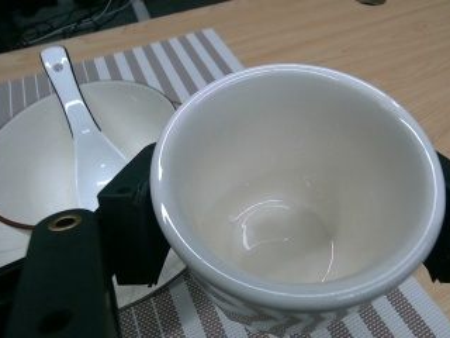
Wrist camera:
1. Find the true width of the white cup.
Approx. 7.3 centimetres
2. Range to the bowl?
Approx. 19.7 centimetres
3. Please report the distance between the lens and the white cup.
Approx. 12.2 centimetres
